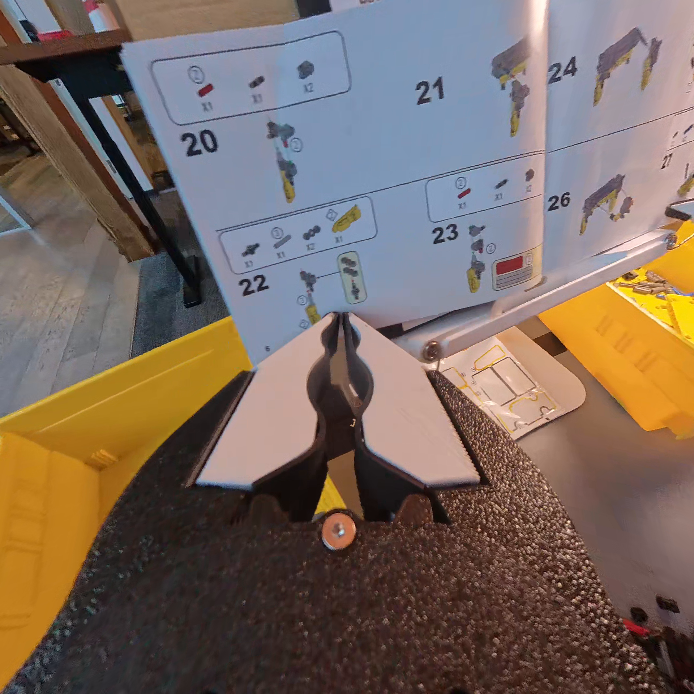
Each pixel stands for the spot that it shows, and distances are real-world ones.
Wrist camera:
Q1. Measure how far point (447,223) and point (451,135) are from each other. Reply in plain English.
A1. My estimate is 3.6cm.

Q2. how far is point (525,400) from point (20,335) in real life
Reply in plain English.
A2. Just about 240.1cm.

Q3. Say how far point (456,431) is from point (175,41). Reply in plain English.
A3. Best guess: 15.3cm.

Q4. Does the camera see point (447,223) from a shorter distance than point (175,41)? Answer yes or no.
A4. no

